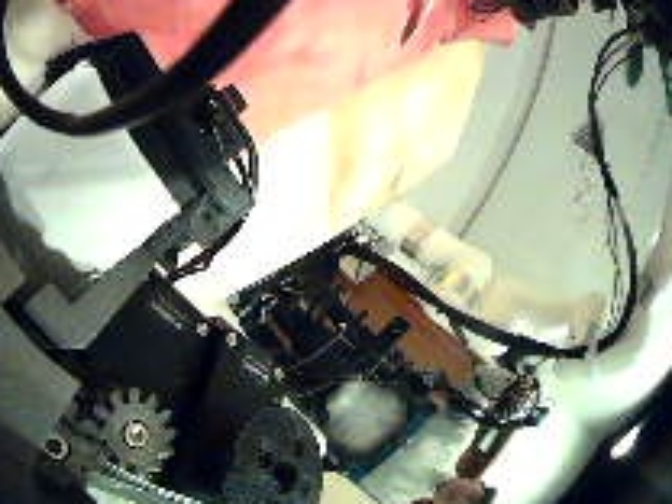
> Please report the distance between the lens and the spot at pixel [340, 221].
(a) 23.4 cm (b) 45.7 cm (c) 12.0 cm (d) 6.1 cm
(b)
> please estimate depth for the spot at pixel [408, 121]
(a) 38.4 cm (b) 65.1 cm
(a)
> Judge whether the spot at pixel [418, 127] lies more than 28 cm away from the camera.
(a) Yes (b) No
(a)
> What distance is the spot at pixel [470, 192] from the camera at?
(a) 42.5 cm (b) 73.0 cm (c) 24.7 cm (d) 125.5 cm
(d)
> how much further is the spot at pixel [285, 56] than the spot at pixel [75, 108] from the cam
(a) 2.7 cm (b) 4.0 cm (c) 5.8 cm
(c)
> 20 cm: is the spot at pixel [392, 101] farther than that from the camera?
(a) No (b) Yes
(b)
> what's the real distance the spot at pixel [470, 192] to the spot at pixel [408, 121]
(a) 48.8 cm (b) 22.5 cm (c) 10.4 cm (d) 105.8 cm
(d)
